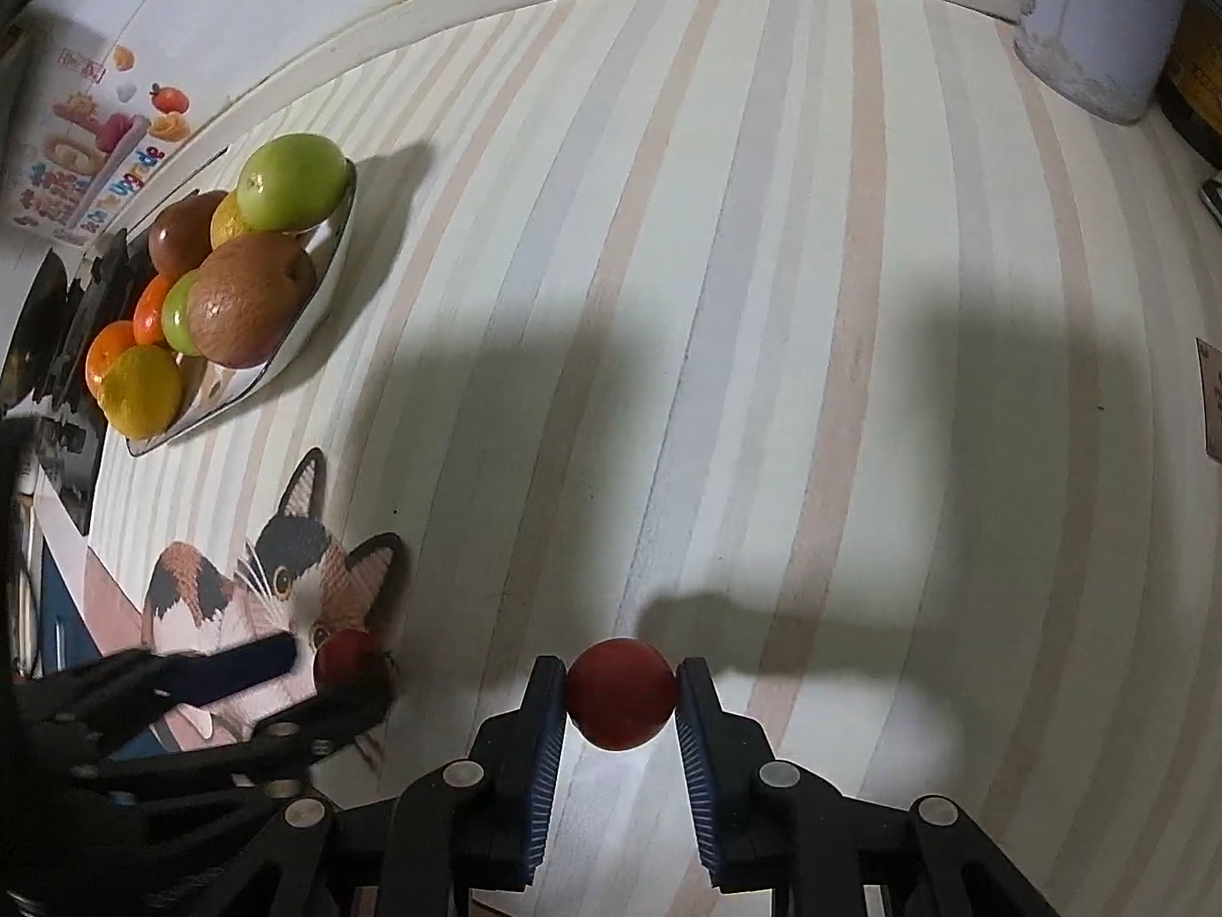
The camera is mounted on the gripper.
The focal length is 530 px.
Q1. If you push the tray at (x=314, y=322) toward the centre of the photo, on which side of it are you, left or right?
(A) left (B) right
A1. (A) left

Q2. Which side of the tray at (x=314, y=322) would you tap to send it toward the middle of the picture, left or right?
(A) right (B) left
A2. (B) left

